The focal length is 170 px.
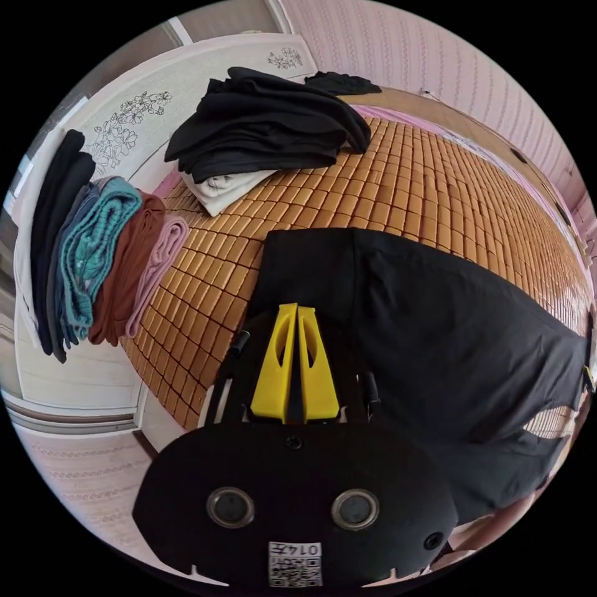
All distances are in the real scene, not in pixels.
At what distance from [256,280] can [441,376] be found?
0.252 metres

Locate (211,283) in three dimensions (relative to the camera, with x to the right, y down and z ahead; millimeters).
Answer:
(-135, -32, 241)

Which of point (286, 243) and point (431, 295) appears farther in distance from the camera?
point (286, 243)

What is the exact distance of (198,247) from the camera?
0.891ft

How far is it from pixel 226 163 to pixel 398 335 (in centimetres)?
29.9

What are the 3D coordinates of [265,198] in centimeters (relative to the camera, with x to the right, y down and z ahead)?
(-6.4, -18.8, 27.3)

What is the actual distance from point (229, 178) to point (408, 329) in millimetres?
310

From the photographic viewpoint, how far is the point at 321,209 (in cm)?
24.4

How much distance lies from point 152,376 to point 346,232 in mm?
379

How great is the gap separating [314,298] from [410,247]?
136 mm

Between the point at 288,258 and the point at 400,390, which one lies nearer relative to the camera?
the point at 400,390

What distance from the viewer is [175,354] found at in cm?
22.1

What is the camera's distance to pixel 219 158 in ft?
0.547

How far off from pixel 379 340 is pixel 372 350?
0.013m

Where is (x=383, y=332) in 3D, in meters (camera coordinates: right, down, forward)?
(0.085, 0.029, 0.170)

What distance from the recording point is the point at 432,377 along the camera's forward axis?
147mm

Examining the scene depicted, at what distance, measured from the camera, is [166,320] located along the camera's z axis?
0.242m

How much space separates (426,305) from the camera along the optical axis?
17.0cm

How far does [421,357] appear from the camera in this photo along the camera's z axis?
0.156m

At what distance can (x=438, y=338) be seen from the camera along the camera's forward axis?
0.157m

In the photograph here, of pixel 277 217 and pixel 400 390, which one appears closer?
pixel 400 390
